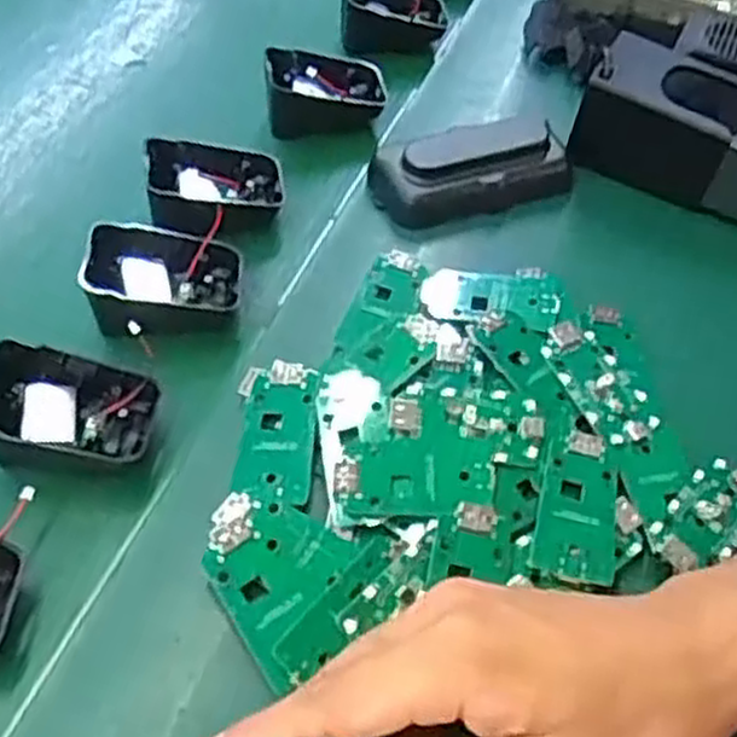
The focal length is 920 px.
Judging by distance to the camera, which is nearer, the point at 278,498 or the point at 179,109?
the point at 278,498

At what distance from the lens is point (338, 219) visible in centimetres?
49.0

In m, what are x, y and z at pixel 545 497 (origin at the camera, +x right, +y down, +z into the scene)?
(0.072, 0.051, 0.373)

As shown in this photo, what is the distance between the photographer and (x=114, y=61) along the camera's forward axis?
0.577m

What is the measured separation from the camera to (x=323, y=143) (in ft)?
1.773

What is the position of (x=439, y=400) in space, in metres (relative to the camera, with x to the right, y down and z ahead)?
(0.030, 0.013, 0.392)

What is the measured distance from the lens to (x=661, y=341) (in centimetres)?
43.8

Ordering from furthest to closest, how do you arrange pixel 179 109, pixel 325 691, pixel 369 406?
pixel 179 109
pixel 369 406
pixel 325 691

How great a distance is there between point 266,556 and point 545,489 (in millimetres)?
113

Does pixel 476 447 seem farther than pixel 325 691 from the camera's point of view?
Yes

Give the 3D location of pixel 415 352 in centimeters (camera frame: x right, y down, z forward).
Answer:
(2.1, -0.8, 40.8)

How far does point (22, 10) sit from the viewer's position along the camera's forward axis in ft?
2.618

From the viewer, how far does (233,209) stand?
0.470 meters

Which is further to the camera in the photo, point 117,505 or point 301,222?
point 301,222

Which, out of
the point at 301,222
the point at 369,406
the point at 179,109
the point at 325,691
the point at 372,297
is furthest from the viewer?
the point at 179,109

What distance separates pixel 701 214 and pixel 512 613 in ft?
0.990

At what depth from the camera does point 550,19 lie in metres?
0.564

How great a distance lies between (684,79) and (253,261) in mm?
249

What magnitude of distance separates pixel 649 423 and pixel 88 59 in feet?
1.341

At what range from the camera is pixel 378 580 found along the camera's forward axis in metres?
0.354

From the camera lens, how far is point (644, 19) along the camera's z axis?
562 mm

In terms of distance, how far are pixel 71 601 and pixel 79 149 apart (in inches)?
10.52

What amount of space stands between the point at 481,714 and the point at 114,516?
187mm
